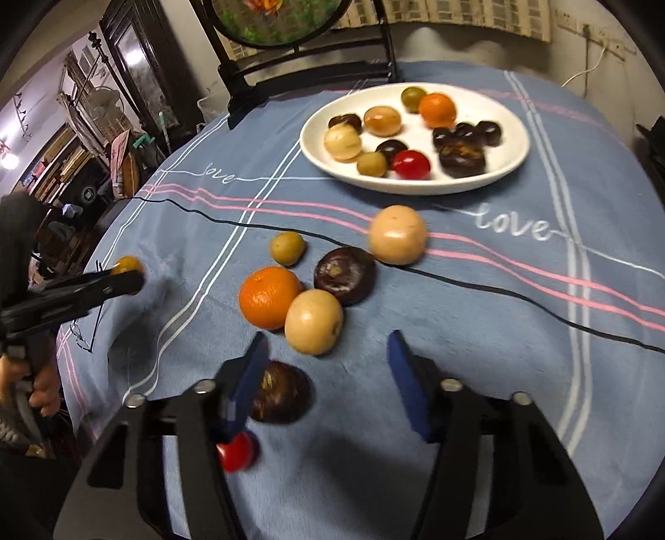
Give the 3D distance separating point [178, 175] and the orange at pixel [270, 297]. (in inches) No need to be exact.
15 inches.
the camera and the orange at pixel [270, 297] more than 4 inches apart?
Yes.
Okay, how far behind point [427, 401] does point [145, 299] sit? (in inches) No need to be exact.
7 inches.
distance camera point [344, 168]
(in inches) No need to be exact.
9 inches.
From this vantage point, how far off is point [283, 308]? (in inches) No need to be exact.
6 inches.
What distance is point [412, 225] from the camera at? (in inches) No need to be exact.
6 inches.
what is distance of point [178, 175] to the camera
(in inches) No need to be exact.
15 inches.
